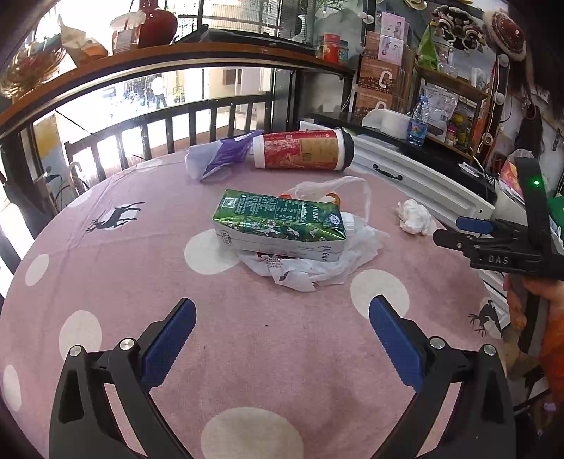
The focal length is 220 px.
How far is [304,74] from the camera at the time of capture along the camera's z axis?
3.546 feet

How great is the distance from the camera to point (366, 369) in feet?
0.472

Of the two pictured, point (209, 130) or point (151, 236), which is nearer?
point (151, 236)

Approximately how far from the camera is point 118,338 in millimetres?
138

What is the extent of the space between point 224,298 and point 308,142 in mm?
292

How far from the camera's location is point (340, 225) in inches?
7.30

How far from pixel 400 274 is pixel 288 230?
0.478ft

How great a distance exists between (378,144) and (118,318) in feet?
2.574

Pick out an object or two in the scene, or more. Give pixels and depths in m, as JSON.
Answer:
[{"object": "purple wrapper", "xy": [226, 157], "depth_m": 0.346}, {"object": "green drink carton", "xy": [279, 221], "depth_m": 0.185}, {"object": "dark railing", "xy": [192, 125], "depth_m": 1.010}, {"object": "pink spotted tablecloth", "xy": [247, 339], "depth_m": 0.161}]

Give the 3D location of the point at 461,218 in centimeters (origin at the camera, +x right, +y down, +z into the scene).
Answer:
(24.5, -2.6, 22.3)

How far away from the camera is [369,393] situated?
0.127m

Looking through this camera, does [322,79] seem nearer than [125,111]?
No

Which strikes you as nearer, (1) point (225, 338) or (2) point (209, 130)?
(1) point (225, 338)

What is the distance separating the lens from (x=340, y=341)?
16.4 centimetres

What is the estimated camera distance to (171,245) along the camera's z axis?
9.13 inches

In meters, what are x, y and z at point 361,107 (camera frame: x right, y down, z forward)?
(0.375, -0.619, 0.853)

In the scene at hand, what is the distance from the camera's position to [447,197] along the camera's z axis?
0.528 meters

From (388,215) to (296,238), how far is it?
20.3 cm
